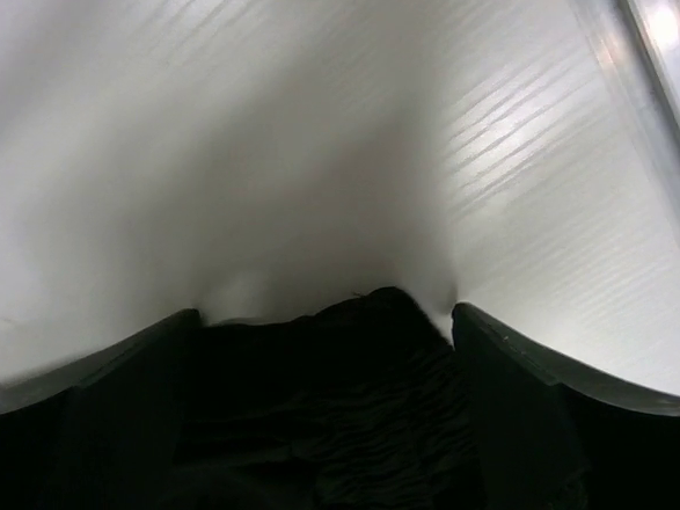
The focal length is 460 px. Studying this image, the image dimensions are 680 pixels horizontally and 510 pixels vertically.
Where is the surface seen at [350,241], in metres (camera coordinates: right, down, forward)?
(0.003, -0.004, 0.139)

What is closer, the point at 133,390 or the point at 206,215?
the point at 133,390

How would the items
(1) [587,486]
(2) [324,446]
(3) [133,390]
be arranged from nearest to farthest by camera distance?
1. (1) [587,486]
2. (3) [133,390]
3. (2) [324,446]

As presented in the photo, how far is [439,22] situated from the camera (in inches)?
4.22

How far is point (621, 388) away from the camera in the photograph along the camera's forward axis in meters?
0.080

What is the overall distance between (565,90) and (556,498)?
96mm

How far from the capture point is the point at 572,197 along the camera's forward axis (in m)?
0.135

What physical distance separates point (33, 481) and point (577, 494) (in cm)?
8.5

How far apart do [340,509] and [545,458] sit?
114 mm

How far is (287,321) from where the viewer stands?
0.507ft

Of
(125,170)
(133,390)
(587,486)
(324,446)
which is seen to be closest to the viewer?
(587,486)

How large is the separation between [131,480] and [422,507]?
0.377 feet

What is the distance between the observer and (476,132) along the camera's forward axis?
4.82 inches

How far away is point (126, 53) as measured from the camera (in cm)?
10.8

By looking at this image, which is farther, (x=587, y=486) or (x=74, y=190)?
(x=74, y=190)

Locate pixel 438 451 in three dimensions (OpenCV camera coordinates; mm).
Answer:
(36, 71, 165)

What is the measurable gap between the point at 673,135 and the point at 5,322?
8.37 inches

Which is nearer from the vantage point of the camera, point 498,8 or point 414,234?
point 498,8

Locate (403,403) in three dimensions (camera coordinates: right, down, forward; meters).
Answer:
(0.022, 0.052, 0.159)

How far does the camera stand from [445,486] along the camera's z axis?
0.169 meters

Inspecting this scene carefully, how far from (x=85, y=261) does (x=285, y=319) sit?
2.53 inches

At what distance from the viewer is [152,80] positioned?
0.111 metres

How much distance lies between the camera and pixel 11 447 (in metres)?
0.065
